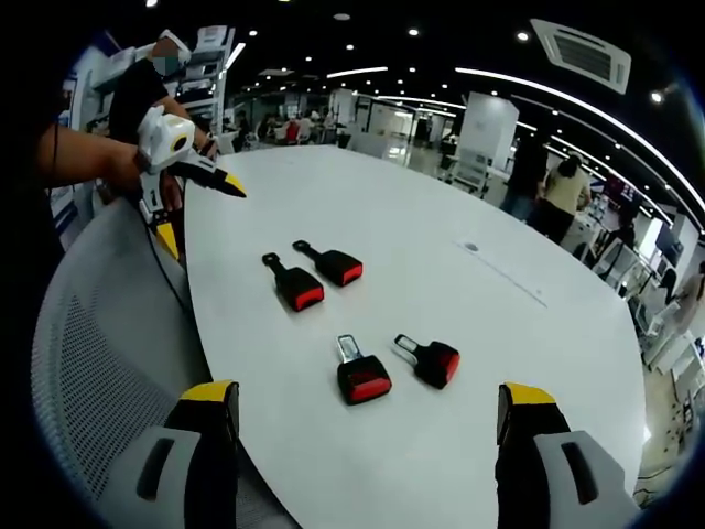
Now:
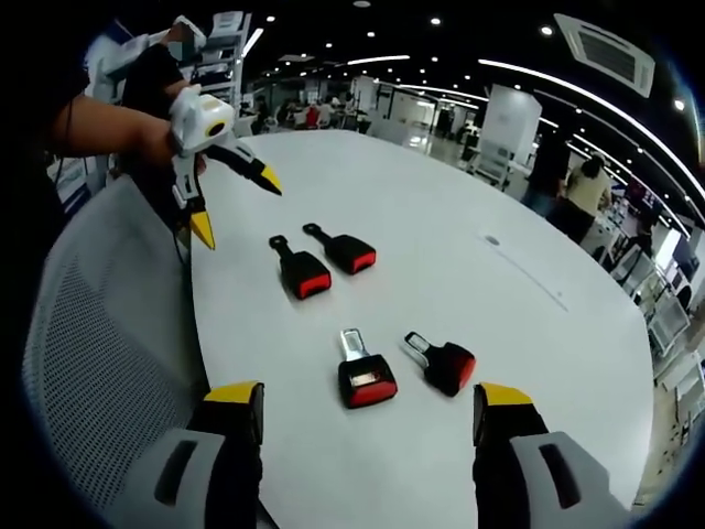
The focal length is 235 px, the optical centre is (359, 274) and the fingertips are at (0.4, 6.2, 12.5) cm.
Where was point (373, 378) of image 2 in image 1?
[370, 376]
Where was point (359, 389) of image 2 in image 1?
[358, 387]
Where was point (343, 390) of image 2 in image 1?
[343, 389]
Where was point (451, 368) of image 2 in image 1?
[438, 364]
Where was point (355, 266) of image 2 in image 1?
[344, 278]
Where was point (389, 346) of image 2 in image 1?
[381, 348]
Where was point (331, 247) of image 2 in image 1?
[320, 262]
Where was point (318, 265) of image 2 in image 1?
[311, 279]
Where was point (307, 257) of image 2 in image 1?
[300, 272]
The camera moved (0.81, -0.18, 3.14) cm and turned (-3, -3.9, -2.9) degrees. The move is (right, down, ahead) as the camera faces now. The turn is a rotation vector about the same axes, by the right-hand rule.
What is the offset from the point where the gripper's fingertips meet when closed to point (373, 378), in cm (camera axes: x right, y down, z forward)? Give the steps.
In image 1: (370, 376)
Lens distortion: small
Without the rotation = (370, 376) rotated by (3, 3.9, 2.9) degrees = (381, 363)
Parallax in y = 363 - 378 = -15 px
Pixels from centre = 363 - 274 = 89 px
Depth = (focal length * move down - pixels from centre * move ahead) / parallax = (235 * (-0.18) - 89 * 3.14) / (-15) = (-42.3 - 279.46) / (-15) = -321.76 / (-15) = 21.5 cm
Right of the camera: about 1.4 cm
Down from the camera: about 10.2 cm
Offset = (right, down, depth) - fingertips = (1.4, 10.2, 21.5) - (0.4, 6.2, 12.5) = (1.0, 4.0, 9.0) cm
Between the fingers? no
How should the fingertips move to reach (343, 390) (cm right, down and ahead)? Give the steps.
In image 1: (343, 389)
Lens distortion: small
Without the rotation = (343, 389) rotated by (3, 3.9, 2.9) degrees = (354, 373)
Parallax in y = 373 - 390 = -17 px
Pixels from centre = 373 - 274 = 99 px
Depth = (focal length * move down - pixels from centre * move ahead) / parallax = (235 * (-0.18) - 99 * 3.14) / (-17) = (-42.3 - 310.86) / (-17) = -353.16 / (-17) = 20.8 cm
Right of the camera: about -1.6 cm
Down from the camera: about 11.3 cm
Offset = (right, down, depth) - fingertips = (-1.6, 11.3, 20.8) - (0.4, 6.2, 12.5) = (-2.0, 5.1, 8.3) cm
Between the fingers? no
